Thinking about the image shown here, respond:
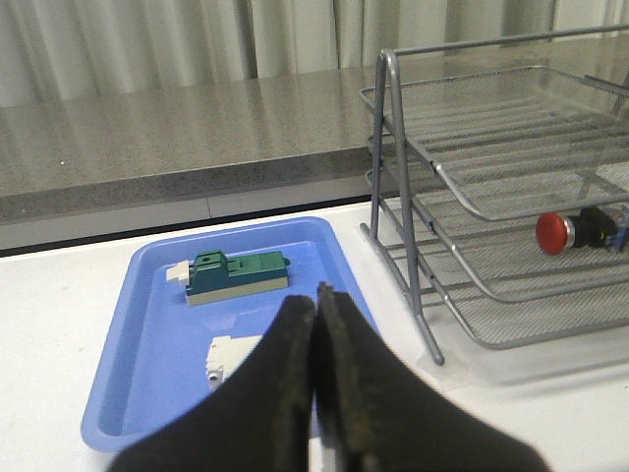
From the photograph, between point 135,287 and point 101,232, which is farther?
point 101,232

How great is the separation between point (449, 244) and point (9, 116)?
1.137 m

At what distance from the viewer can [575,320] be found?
0.447 meters

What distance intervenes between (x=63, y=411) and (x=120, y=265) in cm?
24.8

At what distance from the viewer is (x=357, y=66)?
1.382 metres

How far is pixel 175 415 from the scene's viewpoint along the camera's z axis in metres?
0.424

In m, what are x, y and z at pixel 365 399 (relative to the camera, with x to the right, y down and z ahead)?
(0.007, 0.027, 0.071)

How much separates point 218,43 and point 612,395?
1.228 metres

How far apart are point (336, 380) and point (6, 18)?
1420 millimetres

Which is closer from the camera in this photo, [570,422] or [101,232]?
[570,422]

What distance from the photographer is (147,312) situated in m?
0.562

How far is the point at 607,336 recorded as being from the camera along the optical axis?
0.467 m

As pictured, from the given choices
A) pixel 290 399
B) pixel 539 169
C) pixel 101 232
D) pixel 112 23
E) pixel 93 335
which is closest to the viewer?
pixel 290 399

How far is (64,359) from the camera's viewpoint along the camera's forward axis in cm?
51.1

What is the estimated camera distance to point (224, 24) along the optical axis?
129.0 cm

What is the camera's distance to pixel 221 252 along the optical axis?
1.901 feet

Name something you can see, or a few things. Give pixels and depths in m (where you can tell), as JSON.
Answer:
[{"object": "rack", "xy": [462, 176]}, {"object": "tray", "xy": [156, 344], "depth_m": 0.511}]

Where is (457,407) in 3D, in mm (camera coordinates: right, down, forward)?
(21, 28, 70)
